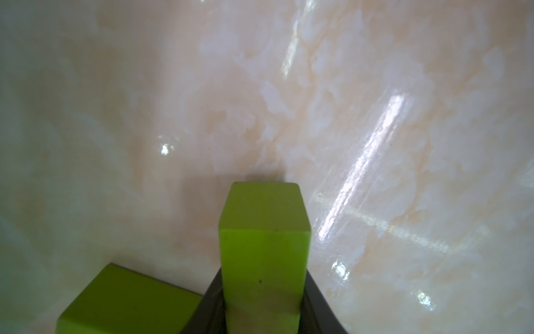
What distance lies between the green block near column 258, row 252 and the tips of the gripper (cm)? roughly 3.9 centimeters
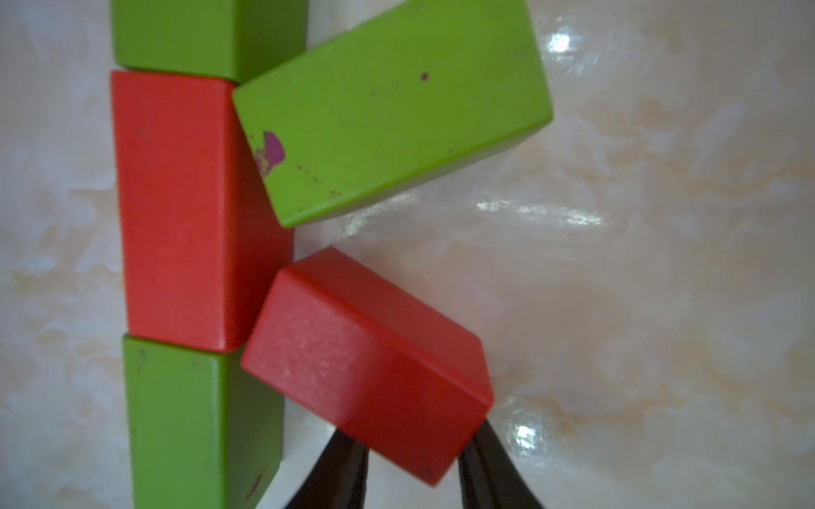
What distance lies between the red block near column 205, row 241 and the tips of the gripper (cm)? roughly 7.7 centimeters
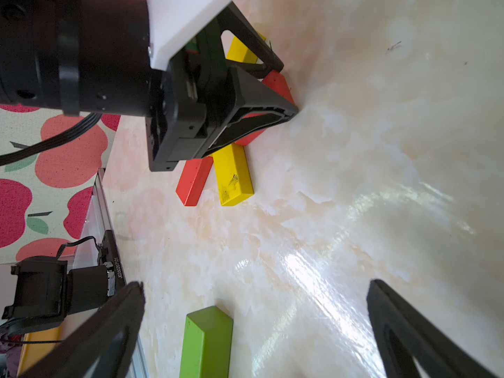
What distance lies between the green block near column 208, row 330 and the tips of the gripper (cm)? roughly 12.0 centimeters
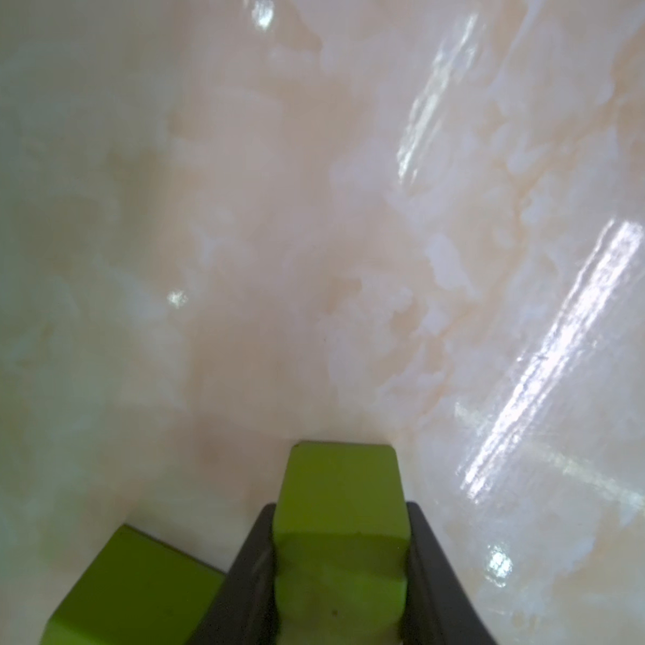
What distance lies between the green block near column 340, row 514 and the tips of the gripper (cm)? roughly 1.9 centimeters
